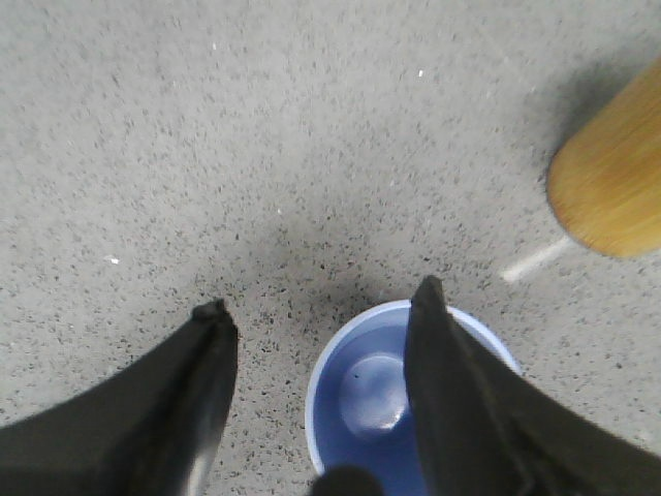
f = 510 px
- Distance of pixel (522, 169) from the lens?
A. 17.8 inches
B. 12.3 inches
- B
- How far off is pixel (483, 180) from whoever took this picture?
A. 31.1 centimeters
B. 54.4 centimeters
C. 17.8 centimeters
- A
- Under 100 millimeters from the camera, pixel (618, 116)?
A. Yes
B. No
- B
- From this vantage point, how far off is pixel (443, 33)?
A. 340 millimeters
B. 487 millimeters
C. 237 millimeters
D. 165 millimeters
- A
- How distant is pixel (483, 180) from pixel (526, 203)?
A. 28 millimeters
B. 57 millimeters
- A
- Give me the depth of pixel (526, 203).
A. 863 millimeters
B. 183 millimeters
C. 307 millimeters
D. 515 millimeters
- C
